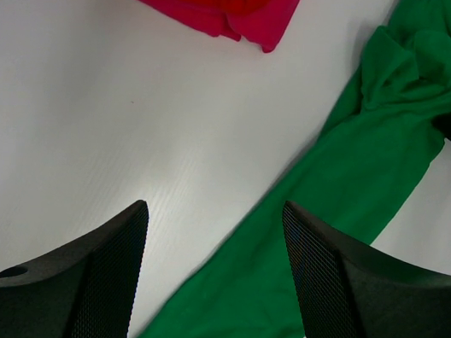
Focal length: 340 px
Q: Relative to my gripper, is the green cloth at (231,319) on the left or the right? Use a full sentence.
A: The lateral correction needed for the green cloth at (231,319) is to the right.
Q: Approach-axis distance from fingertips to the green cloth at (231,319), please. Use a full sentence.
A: The approach depth from the fingertips to the green cloth at (231,319) is about 32 millimetres.
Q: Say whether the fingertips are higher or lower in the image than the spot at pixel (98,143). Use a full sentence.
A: In the image, the fingertips appear lower than the spot at pixel (98,143).
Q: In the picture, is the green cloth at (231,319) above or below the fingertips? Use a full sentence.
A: The green cloth at (231,319) appears below the fingertips in the picture.
